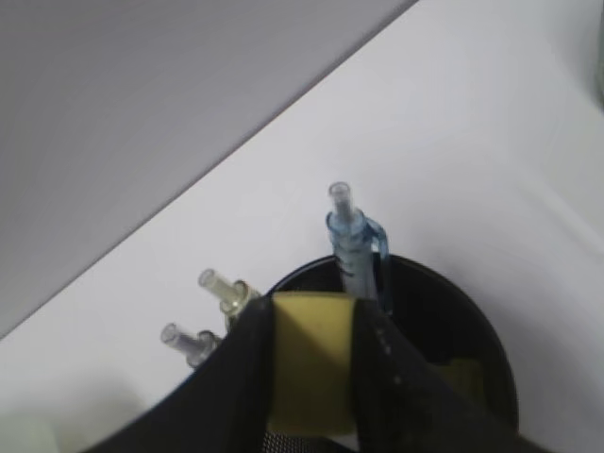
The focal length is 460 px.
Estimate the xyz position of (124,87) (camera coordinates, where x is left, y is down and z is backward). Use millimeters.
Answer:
(82, -56, -215)

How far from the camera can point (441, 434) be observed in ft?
0.21

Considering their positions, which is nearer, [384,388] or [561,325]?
[384,388]

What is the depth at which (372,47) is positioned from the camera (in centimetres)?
28.6

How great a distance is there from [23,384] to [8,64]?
20.1cm

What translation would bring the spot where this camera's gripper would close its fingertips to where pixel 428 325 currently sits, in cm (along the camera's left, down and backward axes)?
(-3.7, 0.1, -2.8)

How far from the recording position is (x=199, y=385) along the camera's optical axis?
79mm

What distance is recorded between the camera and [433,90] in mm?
266

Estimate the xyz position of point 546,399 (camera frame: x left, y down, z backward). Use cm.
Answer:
(-10.6, 8.3, -20.3)

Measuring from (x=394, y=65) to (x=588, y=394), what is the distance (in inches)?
7.66

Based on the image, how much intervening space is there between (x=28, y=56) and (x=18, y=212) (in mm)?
90

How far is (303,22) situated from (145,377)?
214mm

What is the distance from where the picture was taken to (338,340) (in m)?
0.11

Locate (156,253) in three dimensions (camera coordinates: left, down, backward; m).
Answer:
(0.089, 0.027, -0.284)

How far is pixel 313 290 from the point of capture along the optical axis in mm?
153

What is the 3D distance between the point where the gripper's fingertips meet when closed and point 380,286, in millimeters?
34

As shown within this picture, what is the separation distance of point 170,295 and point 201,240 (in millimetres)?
37

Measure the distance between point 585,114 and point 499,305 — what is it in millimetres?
107

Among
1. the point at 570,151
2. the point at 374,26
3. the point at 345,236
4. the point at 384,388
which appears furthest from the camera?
the point at 374,26

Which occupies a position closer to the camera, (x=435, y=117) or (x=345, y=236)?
(x=345, y=236)

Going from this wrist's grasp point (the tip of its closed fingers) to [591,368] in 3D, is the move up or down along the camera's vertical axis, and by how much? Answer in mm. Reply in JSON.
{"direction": "down", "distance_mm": 33}

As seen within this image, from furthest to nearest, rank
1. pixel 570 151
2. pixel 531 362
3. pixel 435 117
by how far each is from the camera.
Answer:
pixel 435 117
pixel 570 151
pixel 531 362

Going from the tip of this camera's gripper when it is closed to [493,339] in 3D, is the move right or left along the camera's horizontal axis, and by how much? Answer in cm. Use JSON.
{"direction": "right", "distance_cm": 5.0}

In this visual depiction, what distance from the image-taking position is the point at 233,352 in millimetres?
90

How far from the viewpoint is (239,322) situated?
0.10 m

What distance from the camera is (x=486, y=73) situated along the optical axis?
0.850 ft

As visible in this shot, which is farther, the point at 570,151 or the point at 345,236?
the point at 570,151
